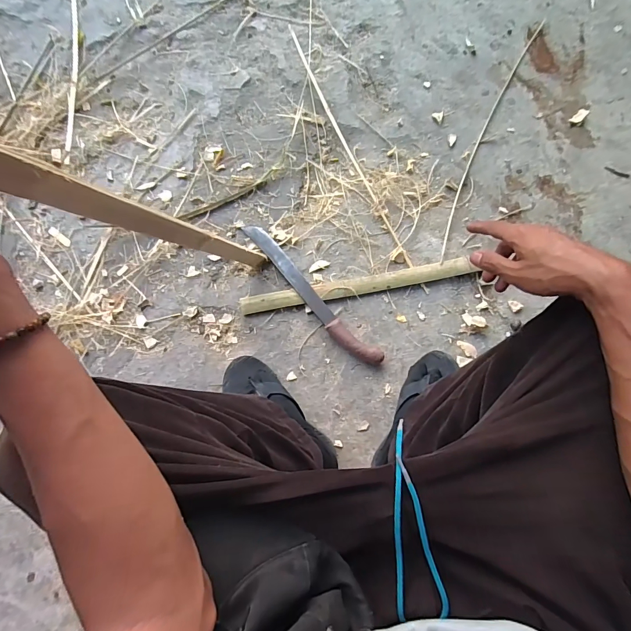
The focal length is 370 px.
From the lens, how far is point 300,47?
96.0cm

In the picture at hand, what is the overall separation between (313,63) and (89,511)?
107.8 cm

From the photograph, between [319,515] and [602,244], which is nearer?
[319,515]

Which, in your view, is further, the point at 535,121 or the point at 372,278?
the point at 535,121

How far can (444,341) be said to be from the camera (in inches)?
31.27

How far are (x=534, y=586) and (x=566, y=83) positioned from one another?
1174mm

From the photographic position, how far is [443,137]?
918 millimetres

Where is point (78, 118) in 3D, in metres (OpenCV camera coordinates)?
(-0.576, -0.479, 0.895)

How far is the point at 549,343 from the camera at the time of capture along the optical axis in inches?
15.04

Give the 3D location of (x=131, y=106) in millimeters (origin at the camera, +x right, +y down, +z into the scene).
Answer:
(-467, -532, 937)

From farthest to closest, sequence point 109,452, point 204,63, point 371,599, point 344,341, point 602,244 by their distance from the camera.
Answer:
point 204,63
point 602,244
point 344,341
point 371,599
point 109,452

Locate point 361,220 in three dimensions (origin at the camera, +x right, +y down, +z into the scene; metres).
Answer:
(0.105, -0.219, 0.851)

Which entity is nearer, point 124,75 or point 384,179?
point 384,179

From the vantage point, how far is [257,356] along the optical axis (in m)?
0.769

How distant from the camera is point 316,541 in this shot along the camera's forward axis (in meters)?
0.364

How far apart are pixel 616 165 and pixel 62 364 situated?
3.943 ft

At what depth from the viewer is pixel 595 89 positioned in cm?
98.5

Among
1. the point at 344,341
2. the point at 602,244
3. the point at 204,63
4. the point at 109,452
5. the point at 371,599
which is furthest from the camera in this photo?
the point at 204,63

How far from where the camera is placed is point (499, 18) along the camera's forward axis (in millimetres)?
1016

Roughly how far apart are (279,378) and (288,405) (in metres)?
0.081

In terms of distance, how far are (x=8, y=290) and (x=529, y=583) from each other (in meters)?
0.492

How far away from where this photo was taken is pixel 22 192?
27.9cm

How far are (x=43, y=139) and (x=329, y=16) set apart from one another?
2.636 feet
